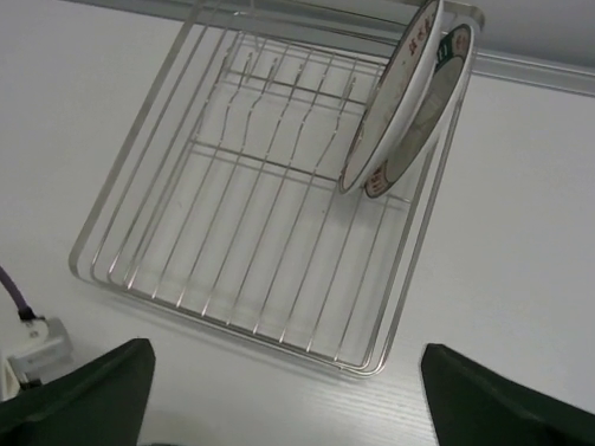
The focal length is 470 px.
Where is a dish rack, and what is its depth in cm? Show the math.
Location: (221, 225)
Endpoints: (137, 118), (428, 217)
Apparent size = √((428 − 137)² + (217 − 118)²) = 307 px
Physical size ≈ 38.5 cm
Depth = focal length × physical size / apparent size = 470 × 38.5 / 307 = 58.9 cm
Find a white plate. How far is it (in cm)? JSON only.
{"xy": [453, 57], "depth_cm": 41.8}
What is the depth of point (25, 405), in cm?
9.2
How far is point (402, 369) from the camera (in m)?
0.487
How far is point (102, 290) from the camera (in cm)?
53.8
